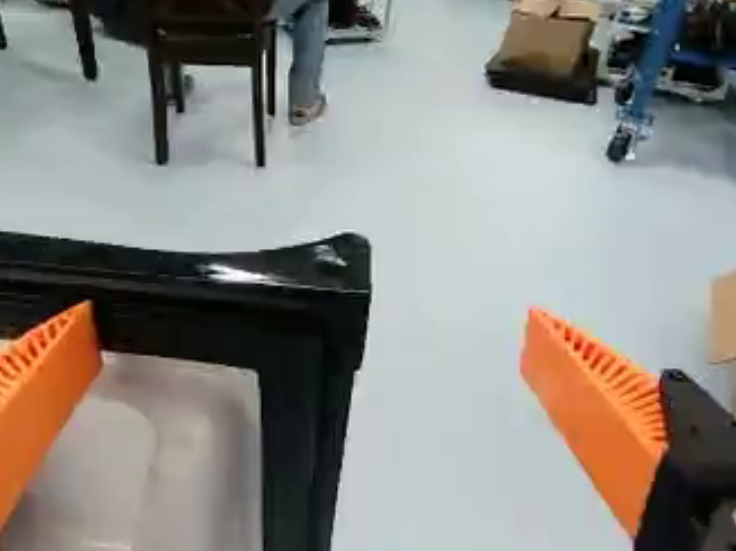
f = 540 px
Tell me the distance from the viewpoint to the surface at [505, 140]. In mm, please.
About 2147 millimeters from the camera.
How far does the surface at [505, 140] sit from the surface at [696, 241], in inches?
Close to 29.8 inches.
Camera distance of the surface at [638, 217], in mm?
Approximately 1782 millimeters.
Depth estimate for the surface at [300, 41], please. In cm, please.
That's 195.9 centimeters.
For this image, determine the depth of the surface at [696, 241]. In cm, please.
It's roughly 169.9 centimeters from the lens.
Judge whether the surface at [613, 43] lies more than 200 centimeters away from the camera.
yes
